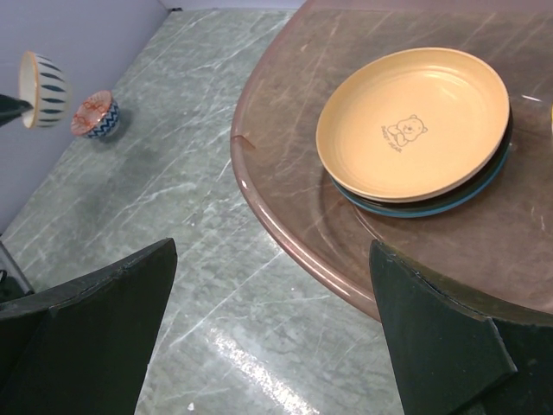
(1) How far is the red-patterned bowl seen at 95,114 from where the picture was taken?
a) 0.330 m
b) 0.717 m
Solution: b
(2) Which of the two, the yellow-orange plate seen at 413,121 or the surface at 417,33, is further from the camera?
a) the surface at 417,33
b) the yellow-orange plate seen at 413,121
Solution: a
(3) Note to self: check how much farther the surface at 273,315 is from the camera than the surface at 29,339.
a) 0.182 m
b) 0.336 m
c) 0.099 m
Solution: b
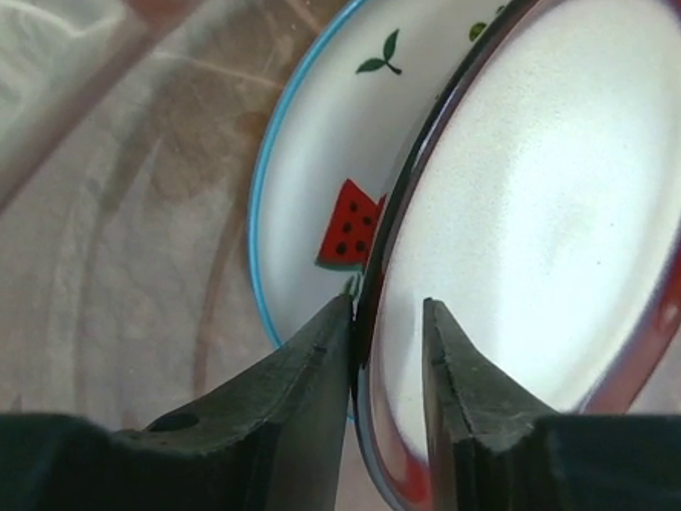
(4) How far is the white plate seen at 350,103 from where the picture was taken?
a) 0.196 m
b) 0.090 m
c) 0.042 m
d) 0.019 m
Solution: a
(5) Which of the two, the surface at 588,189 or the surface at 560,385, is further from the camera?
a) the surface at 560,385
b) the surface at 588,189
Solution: a
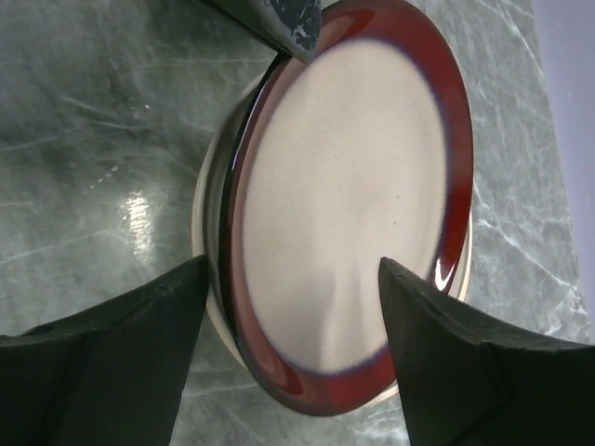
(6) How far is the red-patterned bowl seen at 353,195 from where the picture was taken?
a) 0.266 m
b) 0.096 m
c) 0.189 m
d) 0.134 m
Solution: c
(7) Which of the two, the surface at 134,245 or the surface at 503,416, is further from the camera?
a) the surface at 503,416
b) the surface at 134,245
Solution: b
